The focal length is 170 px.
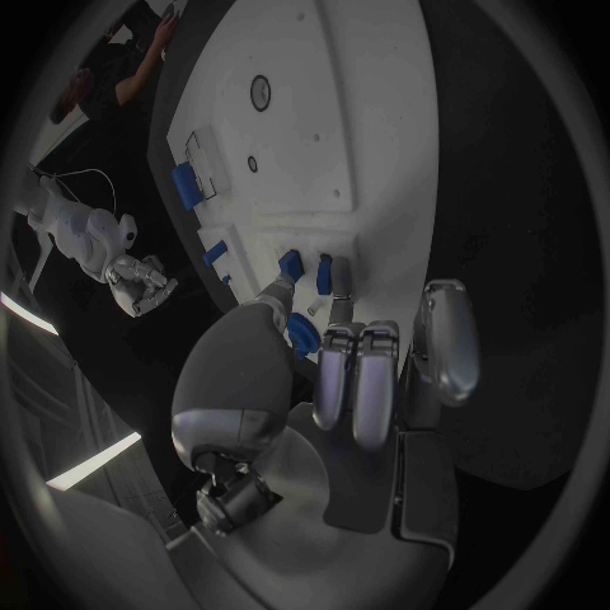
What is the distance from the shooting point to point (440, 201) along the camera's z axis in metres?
0.074

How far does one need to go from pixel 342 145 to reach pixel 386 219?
4.6cm

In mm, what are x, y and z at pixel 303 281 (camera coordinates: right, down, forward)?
(-5, -21, 181)

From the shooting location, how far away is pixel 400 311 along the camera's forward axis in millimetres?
131

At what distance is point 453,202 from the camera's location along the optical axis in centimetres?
6.9

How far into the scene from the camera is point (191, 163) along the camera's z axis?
18.0cm

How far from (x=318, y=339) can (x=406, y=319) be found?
130 millimetres

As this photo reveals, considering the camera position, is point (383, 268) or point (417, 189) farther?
point (383, 268)

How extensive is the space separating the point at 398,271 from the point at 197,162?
0.244 metres

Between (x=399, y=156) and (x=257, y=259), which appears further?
(x=257, y=259)

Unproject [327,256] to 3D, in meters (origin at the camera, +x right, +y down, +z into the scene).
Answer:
(0.016, -0.033, 0.139)

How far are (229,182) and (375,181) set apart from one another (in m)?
0.172

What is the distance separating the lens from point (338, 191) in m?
0.101

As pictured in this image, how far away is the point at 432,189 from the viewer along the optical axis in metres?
0.071

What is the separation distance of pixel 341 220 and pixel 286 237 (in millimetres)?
57

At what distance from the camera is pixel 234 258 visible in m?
0.255

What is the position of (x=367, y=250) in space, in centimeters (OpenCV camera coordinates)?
(4.5, -3.3, 12.2)

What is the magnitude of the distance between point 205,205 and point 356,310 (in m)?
0.281

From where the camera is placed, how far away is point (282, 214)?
6.08 inches

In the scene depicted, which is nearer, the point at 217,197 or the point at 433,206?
the point at 433,206

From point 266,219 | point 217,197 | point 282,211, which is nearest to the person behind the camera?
point 282,211

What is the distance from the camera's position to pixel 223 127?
0.129m

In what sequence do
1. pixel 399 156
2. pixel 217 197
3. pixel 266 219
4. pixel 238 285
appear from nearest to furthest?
pixel 399 156 → pixel 266 219 → pixel 217 197 → pixel 238 285
